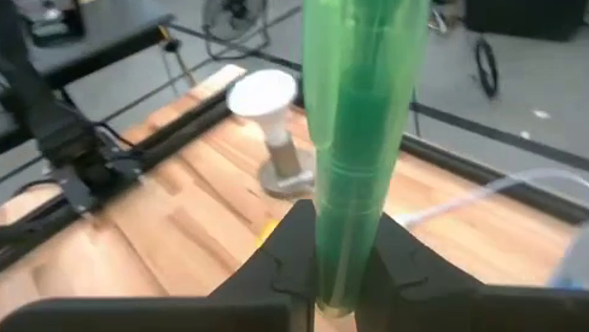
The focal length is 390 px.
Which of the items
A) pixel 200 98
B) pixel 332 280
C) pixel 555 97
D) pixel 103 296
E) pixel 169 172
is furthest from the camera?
pixel 555 97

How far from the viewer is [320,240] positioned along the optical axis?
3.09 inches

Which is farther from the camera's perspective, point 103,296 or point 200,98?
point 200,98

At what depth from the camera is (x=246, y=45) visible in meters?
3.097

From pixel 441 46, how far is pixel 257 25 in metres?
1.459

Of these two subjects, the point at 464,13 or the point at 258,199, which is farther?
the point at 464,13

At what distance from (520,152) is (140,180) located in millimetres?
1604

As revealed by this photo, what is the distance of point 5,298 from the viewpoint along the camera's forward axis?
573mm

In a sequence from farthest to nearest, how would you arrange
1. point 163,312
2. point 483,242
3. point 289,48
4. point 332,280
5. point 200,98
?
1. point 289,48
2. point 200,98
3. point 483,242
4. point 332,280
5. point 163,312

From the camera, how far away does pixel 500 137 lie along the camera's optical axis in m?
1.775

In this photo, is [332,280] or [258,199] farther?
[258,199]

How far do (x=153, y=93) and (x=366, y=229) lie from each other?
118.08 inches

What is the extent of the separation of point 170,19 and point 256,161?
1.607ft

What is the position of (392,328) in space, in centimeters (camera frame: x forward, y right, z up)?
(6.7, 1.7, -2.8)

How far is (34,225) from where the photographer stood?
0.644 m

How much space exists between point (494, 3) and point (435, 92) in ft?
2.296

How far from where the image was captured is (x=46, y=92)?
1.870 feet

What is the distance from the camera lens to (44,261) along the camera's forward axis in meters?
0.611

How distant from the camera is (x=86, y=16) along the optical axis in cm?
106.5

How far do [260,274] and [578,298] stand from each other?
0.043 meters

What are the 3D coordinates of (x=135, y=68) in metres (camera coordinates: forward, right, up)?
(3.237, -1.337, 0.825)

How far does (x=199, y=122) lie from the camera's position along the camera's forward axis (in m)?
0.782

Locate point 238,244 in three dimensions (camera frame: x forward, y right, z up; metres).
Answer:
(0.552, -0.079, -0.109)
